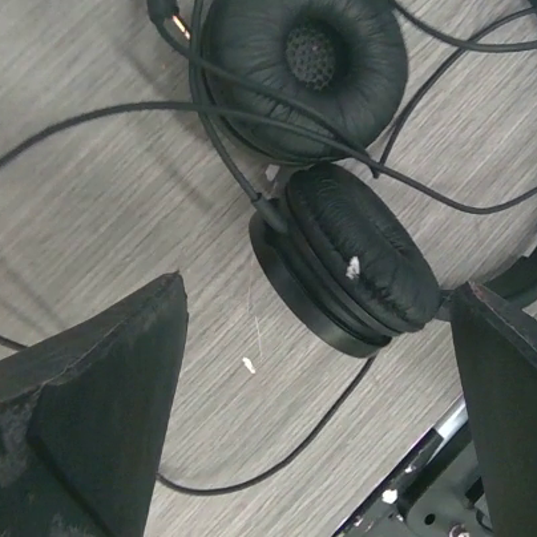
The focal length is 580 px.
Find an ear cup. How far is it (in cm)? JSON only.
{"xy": [346, 221], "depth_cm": 17.7}
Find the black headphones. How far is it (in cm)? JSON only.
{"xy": [302, 25], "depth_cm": 17.4}
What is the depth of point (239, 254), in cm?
22.4
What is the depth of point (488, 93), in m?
0.25
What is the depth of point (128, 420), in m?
0.11
